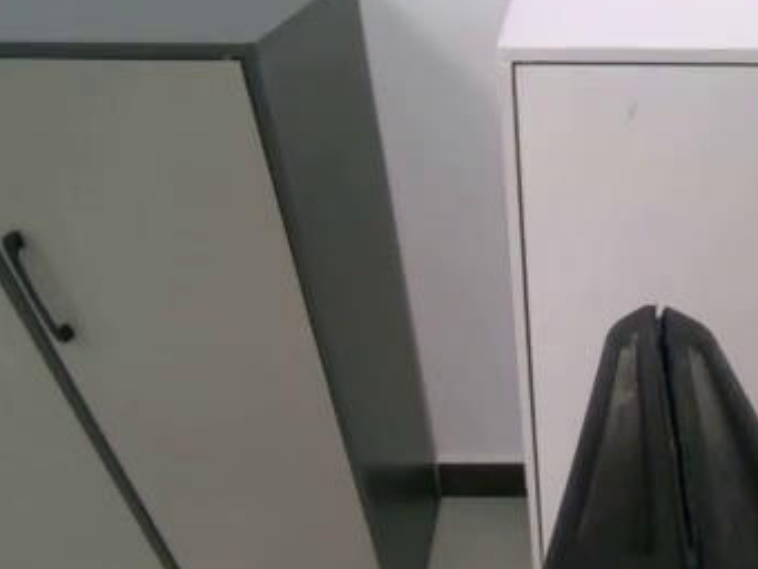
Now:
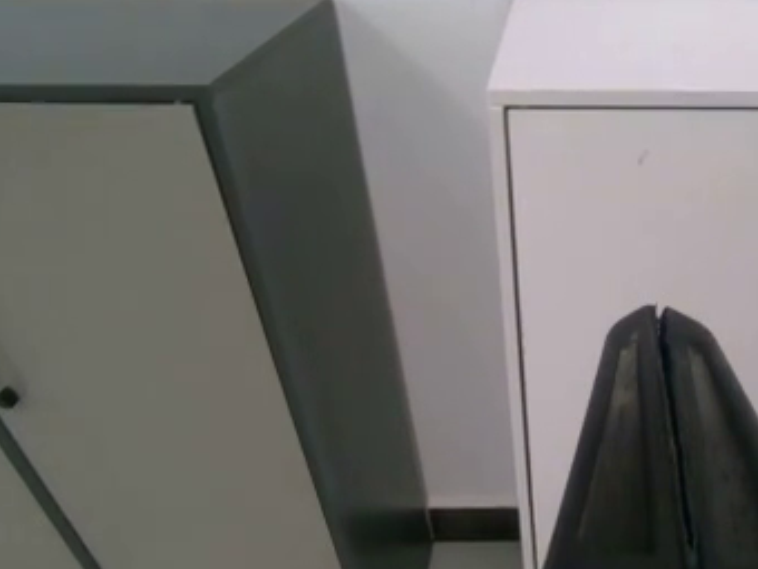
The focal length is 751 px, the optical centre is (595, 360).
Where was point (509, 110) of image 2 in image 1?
[516, 66]
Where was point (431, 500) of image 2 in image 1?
[440, 457]
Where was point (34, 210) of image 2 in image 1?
[98, 159]
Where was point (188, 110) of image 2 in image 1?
[236, 66]
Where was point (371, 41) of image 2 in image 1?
[388, 17]
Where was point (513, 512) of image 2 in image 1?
[520, 467]
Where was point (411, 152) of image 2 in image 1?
[423, 121]
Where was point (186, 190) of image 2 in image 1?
[232, 140]
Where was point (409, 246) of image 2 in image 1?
[421, 210]
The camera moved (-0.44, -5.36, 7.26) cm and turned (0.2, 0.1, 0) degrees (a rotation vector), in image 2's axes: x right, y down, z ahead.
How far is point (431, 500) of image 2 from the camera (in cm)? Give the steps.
In image 1: (440, 457)
Lens distortion: small
With the camera's turn undone = (440, 457) rotated by (-0.2, -0.1, 0) degrees = (439, 460)
Shift in y = 460 − 500 = -40 px
Pixels from centre = 460 − 360 = 100 px
Depth = (focal length × move down − pixels from centre × move ahead) ÷ shift = (751 × (-5.36) − 100 × 7.26) ÷ (-40) = (-4025.36 − 726) ÷ (-40) = -4751.36 ÷ (-40) = 118.8 cm
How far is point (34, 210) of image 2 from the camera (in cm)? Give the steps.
In image 1: (98, 159)
Lens distortion: small
With the camera's turn undone = (98, 159) rotated by (-0.2, -0.1, 0) degrees = (97, 162)
Shift in x = 97 − 34 = 63 px
Pixels from centre = 97 − 595 = -498 px
Depth = (focal length × move right − pixels from centre × move ahead) ÷ shift = (751 × (-0.44) − (-498) × 7.26) ÷ 63 = (-330.44 − (-3615.48)) ÷ 63 = 3285.04 ÷ 63 = 52.1 cm
